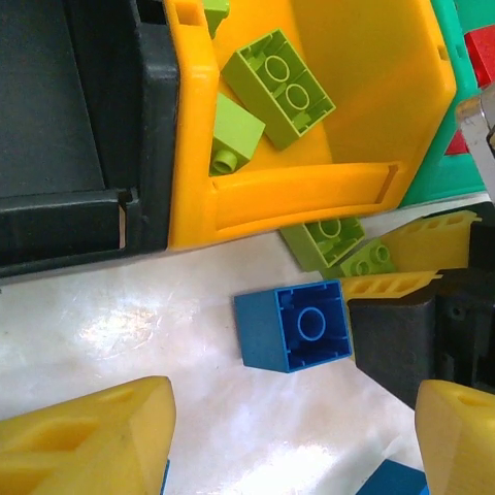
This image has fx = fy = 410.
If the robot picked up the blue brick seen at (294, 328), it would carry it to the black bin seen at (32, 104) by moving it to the left in the frame.
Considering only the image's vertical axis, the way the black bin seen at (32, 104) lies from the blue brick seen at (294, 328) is up.
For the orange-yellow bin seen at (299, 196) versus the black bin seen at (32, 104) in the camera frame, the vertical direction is down.
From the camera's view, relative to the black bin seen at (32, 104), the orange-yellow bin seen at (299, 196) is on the right.
